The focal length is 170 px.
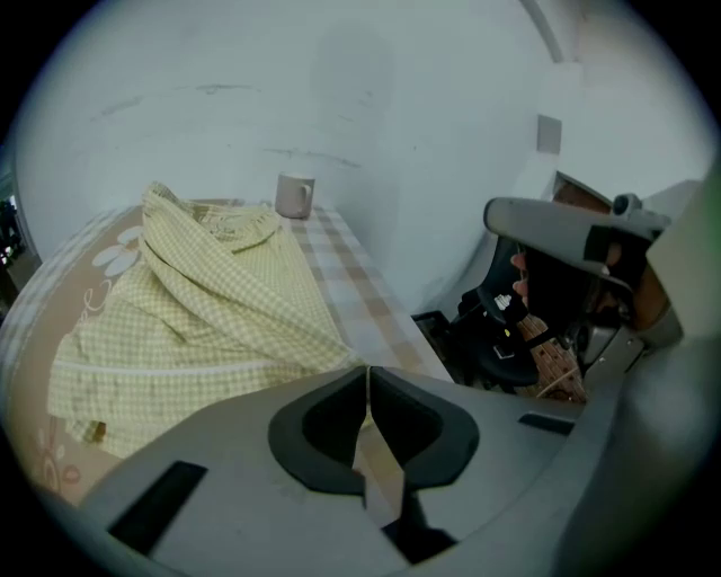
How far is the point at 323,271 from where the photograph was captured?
0.245 meters

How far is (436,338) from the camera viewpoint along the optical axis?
118.4 centimetres

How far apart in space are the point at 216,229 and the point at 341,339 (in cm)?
29.6

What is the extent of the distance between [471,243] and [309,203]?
96.3 cm

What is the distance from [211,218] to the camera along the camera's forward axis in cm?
26.6

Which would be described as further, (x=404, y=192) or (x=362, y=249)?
(x=404, y=192)

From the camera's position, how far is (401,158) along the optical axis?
0.457m

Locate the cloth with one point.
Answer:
(213, 304)

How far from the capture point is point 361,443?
0.320ft

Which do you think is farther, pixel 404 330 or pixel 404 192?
pixel 404 192

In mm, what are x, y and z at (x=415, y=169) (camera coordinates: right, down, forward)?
(173, -398, 498)

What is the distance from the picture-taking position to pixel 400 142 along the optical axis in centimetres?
41.9

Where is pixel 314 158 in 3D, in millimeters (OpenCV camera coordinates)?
(-131, -341, 379)

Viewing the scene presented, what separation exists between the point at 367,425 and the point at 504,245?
3.468 feet

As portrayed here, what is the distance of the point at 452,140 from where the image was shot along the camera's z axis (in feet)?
1.484

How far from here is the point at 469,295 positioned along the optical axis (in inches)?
34.72

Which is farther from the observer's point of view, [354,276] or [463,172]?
[463,172]

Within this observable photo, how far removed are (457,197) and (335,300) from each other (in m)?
0.747
